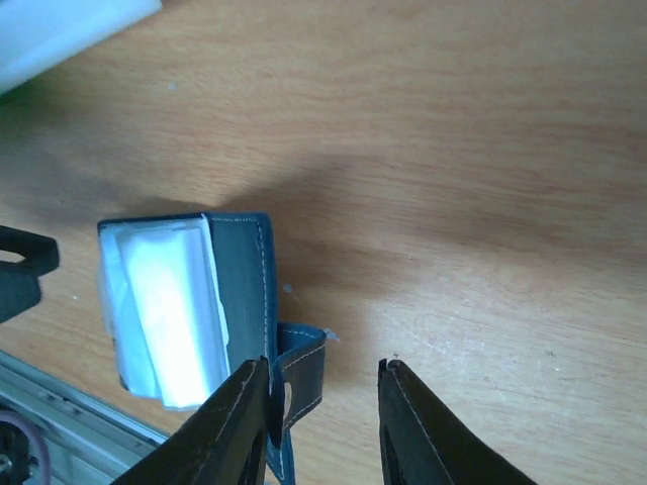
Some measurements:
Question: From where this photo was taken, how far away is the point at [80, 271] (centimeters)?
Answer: around 25.0 centimeters

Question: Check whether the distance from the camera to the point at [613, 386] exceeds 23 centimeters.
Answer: no

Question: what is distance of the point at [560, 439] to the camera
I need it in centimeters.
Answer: around 15.1 centimeters

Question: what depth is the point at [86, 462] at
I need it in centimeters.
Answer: around 27.7 centimeters

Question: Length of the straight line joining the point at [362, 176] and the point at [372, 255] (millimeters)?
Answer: around 34 millimeters

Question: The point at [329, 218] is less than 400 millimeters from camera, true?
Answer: yes

